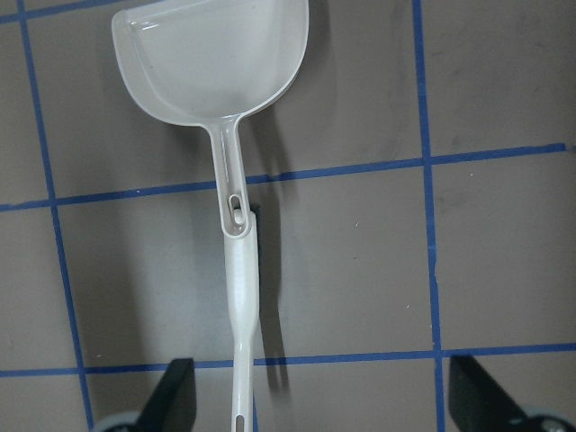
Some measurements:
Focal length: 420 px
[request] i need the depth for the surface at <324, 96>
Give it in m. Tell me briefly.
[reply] Around 0.498 meters.
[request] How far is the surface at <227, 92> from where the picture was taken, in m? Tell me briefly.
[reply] Its depth is about 0.508 meters.
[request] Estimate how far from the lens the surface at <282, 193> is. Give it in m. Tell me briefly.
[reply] About 0.520 meters from the camera.
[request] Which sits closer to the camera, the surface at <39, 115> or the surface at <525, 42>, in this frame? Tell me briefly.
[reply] That's the surface at <525, 42>.
